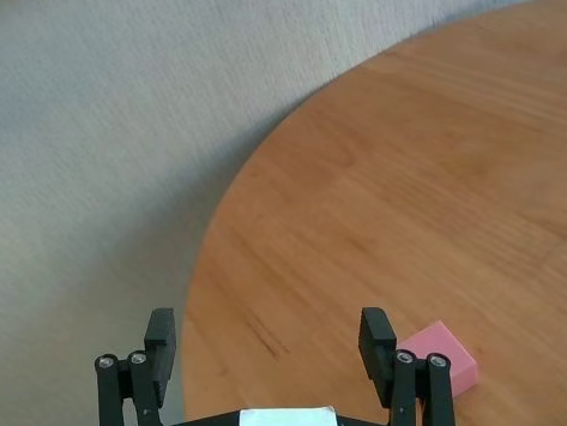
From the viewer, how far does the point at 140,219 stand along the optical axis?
21.13 inches

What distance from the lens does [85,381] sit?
0.683 metres

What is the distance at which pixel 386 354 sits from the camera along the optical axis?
15.7cm

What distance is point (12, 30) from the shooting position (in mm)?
361

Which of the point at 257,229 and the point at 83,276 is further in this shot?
the point at 83,276

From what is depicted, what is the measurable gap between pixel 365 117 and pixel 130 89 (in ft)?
0.749

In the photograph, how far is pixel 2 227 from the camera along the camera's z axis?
1.550ft

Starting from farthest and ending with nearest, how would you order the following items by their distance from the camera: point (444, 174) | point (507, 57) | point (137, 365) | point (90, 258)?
point (90, 258) → point (507, 57) → point (444, 174) → point (137, 365)

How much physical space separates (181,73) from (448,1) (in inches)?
11.76

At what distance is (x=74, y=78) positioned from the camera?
1.335 feet

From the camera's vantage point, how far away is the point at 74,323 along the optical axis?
1.976ft

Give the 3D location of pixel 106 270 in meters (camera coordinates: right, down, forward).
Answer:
(-0.220, 0.071, 0.566)

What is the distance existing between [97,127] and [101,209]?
0.103m

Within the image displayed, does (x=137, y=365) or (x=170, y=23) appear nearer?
(x=137, y=365)

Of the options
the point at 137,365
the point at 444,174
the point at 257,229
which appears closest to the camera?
the point at 137,365

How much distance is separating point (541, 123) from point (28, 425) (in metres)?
0.784

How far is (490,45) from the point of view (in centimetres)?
47.0

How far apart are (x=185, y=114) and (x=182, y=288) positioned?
0.264 m

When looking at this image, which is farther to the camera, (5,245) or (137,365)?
(5,245)

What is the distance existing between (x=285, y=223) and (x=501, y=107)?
20.9 cm

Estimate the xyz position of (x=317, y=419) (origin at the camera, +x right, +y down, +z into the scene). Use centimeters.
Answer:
(0.7, 4.7, 10.9)

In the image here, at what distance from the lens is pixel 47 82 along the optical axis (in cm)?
39.9

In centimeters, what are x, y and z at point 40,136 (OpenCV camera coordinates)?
(-23.3, -7.3, 42.7)
